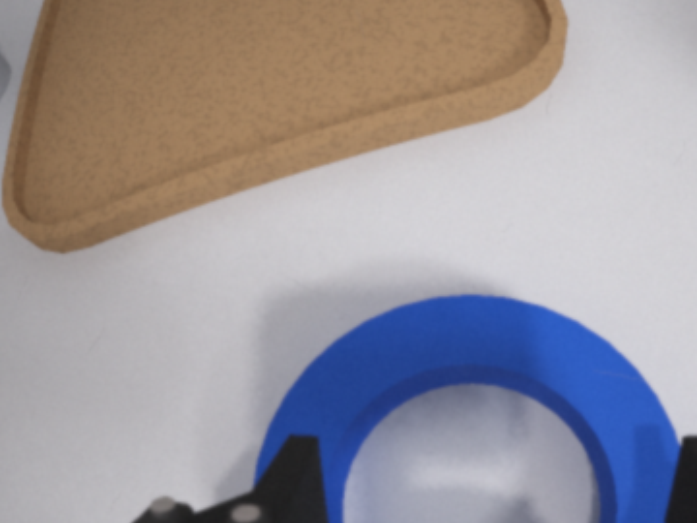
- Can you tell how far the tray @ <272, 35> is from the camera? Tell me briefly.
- About 25.1 cm from the camera.
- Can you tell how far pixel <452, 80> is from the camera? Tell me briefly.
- About 21.8 cm from the camera.
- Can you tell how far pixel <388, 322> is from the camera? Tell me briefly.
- About 16.1 cm from the camera.
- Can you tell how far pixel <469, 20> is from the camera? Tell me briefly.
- About 23.1 cm from the camera.
